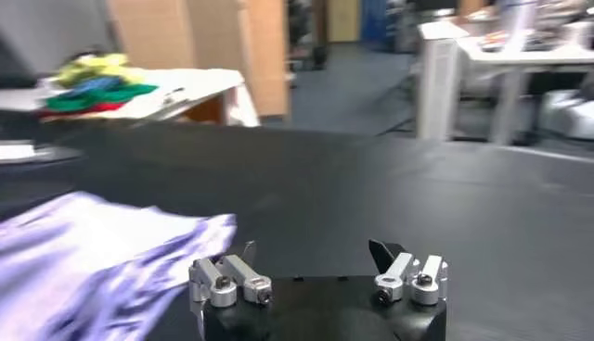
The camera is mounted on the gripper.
Relative to the camera, the spot at (1, 213) is deeper than the spot at (505, 271) by 16.6 cm.
